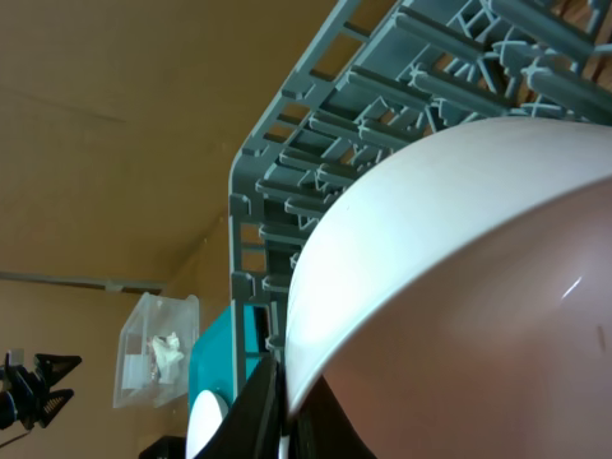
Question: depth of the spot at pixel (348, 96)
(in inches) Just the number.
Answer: 15.3

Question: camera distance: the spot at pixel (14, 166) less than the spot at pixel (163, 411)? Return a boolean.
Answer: True

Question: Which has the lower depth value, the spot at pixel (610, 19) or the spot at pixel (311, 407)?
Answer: spot at pixel (311, 407)

